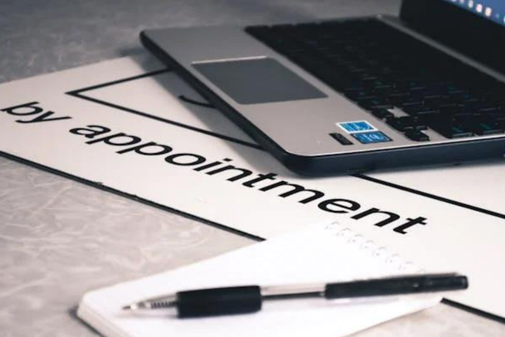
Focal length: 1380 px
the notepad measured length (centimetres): 13.7
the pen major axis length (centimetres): 13.6
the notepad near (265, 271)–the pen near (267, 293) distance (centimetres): 2.7
